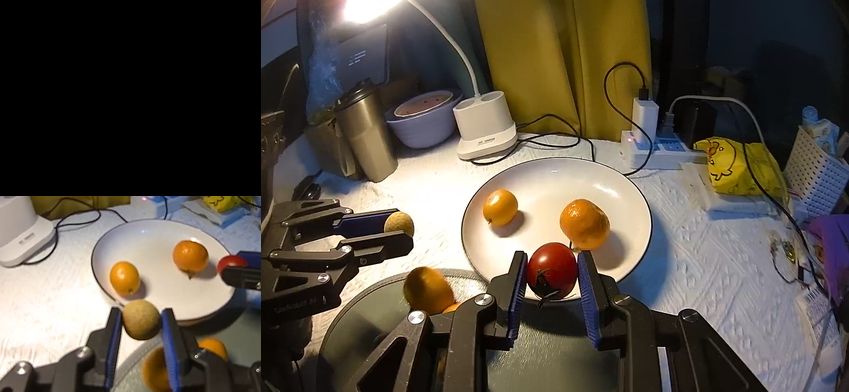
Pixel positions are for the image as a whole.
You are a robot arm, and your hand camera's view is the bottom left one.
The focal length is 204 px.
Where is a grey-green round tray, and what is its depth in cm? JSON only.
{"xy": [257, 349], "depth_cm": 17.7}
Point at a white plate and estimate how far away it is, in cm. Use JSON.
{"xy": [158, 239], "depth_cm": 29.7}
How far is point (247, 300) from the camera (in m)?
0.231
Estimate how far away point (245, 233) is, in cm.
35.1
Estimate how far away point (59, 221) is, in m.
0.340
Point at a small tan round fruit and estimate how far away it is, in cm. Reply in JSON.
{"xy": [142, 319], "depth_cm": 11.0}
